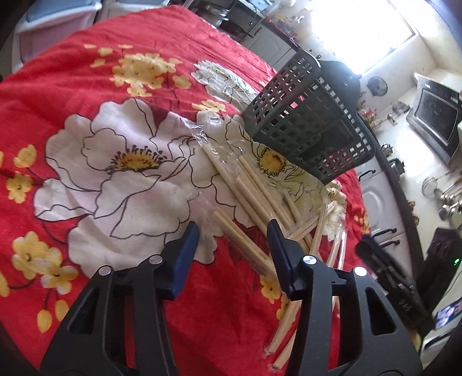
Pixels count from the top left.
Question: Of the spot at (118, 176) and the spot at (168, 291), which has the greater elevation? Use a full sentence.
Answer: The one that's higher is the spot at (168, 291).

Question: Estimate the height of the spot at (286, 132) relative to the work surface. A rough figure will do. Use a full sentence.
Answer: The spot at (286, 132) is 4 cm above the work surface.

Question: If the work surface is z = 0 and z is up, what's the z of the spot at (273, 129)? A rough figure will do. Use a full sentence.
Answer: The spot at (273, 129) is 3 cm above the work surface.

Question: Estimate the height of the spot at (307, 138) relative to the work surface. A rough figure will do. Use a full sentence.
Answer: Measured up from the work surface, the spot at (307, 138) is at 5 cm.

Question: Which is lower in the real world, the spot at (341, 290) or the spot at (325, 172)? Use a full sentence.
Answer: The one that's lower is the spot at (325, 172).

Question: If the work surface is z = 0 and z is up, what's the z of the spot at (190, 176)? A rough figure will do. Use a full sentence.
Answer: Relative to the work surface, the height of the spot at (190, 176) is 0 cm.

